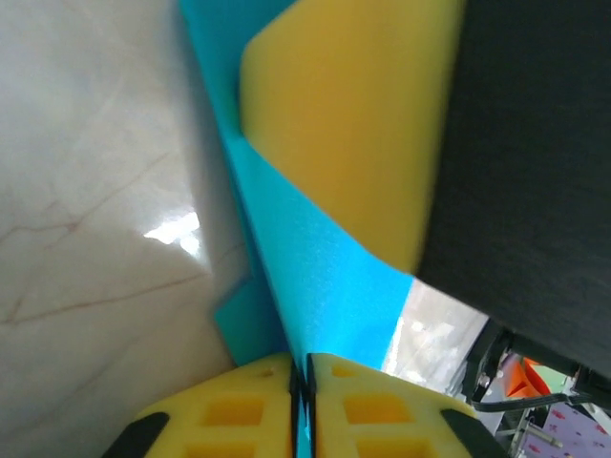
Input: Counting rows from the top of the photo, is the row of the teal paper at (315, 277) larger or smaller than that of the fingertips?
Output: Smaller
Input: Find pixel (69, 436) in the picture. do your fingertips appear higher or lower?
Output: Higher
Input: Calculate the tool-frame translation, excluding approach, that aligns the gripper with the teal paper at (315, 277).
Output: 0.3cm to the right, 2.1cm up
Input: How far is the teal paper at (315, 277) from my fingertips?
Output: Approximately 2.4cm
